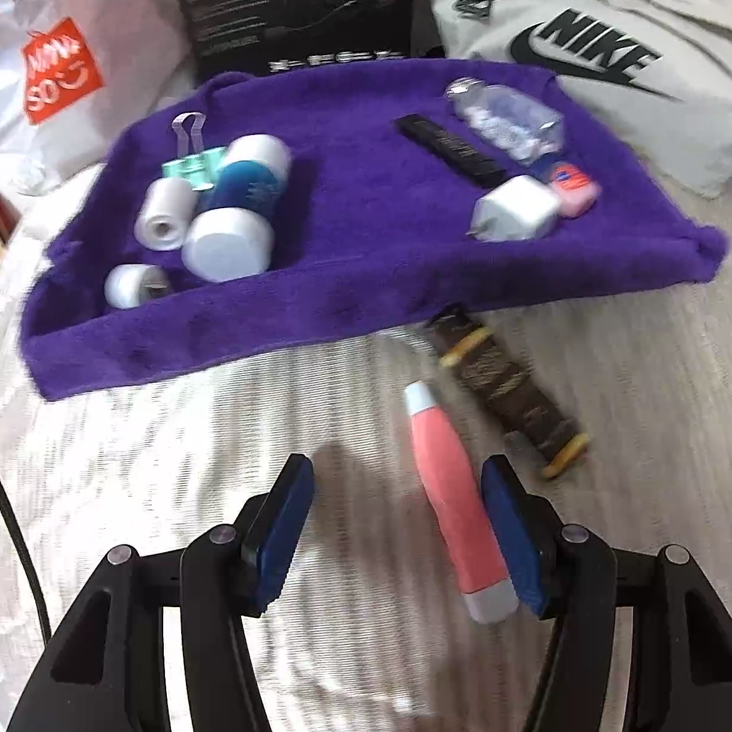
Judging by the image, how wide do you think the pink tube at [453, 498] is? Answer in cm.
1.6 centimetres
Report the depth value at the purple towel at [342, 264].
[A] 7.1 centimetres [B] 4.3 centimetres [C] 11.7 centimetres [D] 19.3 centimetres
[C] 11.7 centimetres
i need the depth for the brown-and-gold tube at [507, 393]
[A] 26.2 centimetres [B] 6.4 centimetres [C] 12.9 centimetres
[C] 12.9 centimetres
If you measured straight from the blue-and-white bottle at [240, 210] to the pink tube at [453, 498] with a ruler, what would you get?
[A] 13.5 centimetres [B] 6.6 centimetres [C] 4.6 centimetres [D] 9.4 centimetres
[A] 13.5 centimetres
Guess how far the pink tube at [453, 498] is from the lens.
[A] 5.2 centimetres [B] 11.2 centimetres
[B] 11.2 centimetres
